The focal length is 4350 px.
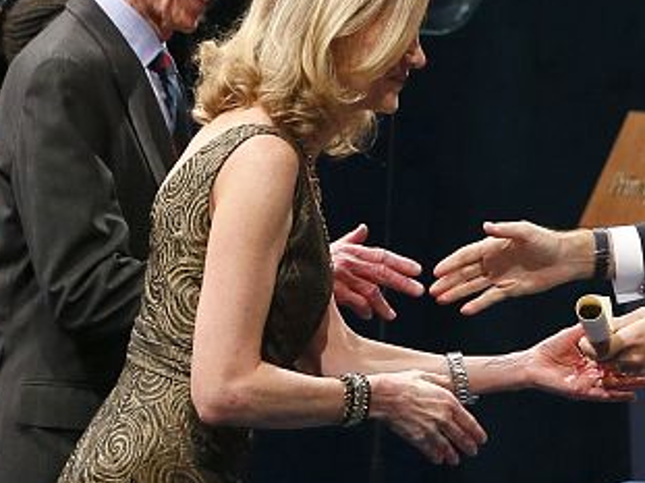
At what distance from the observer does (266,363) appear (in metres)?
5.69

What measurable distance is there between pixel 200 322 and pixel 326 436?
24.3ft

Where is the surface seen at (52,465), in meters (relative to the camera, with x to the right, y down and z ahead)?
(-0.44, 0.36, 7.04)

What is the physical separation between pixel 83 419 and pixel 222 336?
1.55 metres

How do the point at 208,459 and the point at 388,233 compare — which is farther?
the point at 388,233

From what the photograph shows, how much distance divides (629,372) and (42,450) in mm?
1078

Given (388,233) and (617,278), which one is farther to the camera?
(388,233)

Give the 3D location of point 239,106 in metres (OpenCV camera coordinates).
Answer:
(-0.11, -0.18, 5.92)

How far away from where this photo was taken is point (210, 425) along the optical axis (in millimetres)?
5792

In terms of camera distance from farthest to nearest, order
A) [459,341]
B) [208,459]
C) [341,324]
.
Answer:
1. [459,341]
2. [341,324]
3. [208,459]

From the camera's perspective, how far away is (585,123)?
1650 centimetres

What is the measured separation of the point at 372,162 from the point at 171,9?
5086 millimetres

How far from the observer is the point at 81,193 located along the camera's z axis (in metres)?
7.00

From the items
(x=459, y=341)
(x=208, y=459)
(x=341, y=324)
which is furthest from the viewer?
(x=459, y=341)

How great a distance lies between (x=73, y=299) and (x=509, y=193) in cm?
989

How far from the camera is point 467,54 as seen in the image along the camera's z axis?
1672 cm

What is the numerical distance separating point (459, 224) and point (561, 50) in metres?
0.78

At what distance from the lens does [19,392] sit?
7124 millimetres

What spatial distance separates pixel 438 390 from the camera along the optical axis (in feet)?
19.0

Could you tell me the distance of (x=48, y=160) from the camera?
7036 millimetres

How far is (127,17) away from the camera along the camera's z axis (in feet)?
24.6

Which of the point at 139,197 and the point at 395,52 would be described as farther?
the point at 139,197

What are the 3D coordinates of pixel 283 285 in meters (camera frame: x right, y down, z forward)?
(-0.05, 0.06, 5.80)
